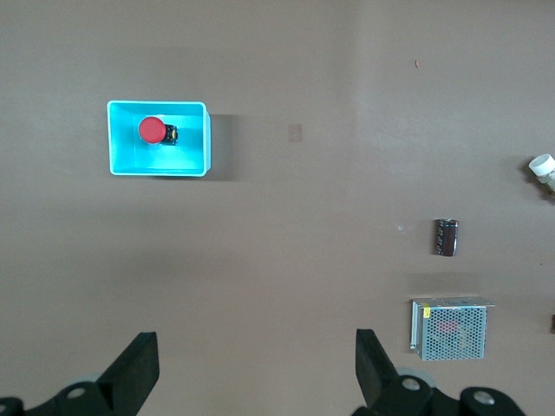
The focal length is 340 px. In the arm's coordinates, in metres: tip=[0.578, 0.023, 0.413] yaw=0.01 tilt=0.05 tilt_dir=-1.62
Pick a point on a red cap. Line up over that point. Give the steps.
Red cap: at (151, 127)
Going straight down, the gripper lands at: (275, 213)
Error right in the image ~ -0.175 m
Error up in the image ~ 0.141 m
Image right, in the arm's axes = (cos(yaw), sin(yaw)) = (cos(0.01), sin(0.01)) = (1.000, 0.010)
Image up, in the arm's axes = (-sin(yaw), cos(yaw)) = (-0.010, 1.000)
Move = error right * image right + error up * image up = -0.175 * (1.000, 0.010) + 0.141 * (-0.010, 1.000) = (-0.176, 0.139) m
Goal = tip + move = (0.578, 0.023) + (-0.176, 0.139) = (0.402, 0.162) m
Length of the move = sqrt((-0.176)**2 + 0.139**2) = 0.224 m
Lined up already (within 0.02 m)? 0.224 >= 0.02, so no
